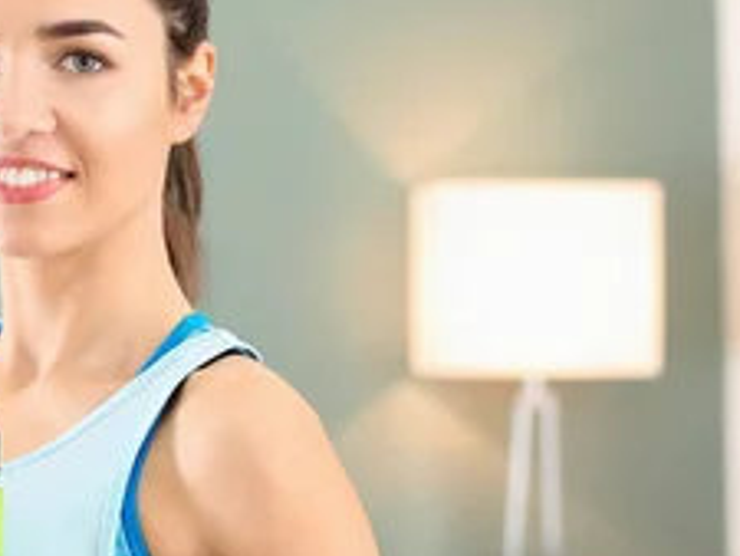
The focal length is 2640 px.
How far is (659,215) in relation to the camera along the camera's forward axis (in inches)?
175

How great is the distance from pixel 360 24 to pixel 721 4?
85 centimetres

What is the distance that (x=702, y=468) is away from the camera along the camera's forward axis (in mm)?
5047

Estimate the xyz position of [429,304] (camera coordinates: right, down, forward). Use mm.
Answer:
(99, 44, 4430)

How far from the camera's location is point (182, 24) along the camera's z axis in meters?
1.35

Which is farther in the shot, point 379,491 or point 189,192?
point 379,491

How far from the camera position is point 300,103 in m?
4.53

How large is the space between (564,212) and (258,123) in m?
0.54

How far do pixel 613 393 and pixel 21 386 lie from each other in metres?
3.60

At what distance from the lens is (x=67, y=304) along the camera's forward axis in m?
1.35

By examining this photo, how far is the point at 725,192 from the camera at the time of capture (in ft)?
16.7

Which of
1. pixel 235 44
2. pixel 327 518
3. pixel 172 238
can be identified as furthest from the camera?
pixel 235 44

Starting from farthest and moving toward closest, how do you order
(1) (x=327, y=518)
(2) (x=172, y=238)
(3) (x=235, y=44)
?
1. (3) (x=235, y=44)
2. (2) (x=172, y=238)
3. (1) (x=327, y=518)

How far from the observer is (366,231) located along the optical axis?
4.61m

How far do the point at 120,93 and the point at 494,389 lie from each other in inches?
138

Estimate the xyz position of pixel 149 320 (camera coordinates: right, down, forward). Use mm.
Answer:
(-113, 22, 1345)

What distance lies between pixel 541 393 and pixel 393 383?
27 centimetres

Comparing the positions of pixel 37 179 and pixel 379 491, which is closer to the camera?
pixel 37 179

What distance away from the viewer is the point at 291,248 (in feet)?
14.8

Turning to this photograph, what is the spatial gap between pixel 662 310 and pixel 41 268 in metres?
3.61

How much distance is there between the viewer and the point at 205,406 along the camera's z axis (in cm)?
125

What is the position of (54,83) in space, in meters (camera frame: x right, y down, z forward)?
(-0.15, -0.09, 1.27)

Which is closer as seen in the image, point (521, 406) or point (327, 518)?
point (327, 518)
